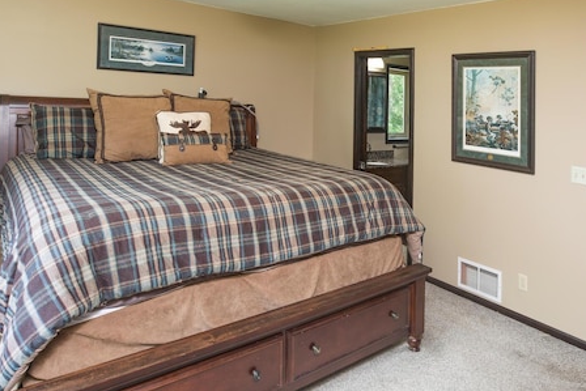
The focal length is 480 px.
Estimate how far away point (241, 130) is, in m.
4.32
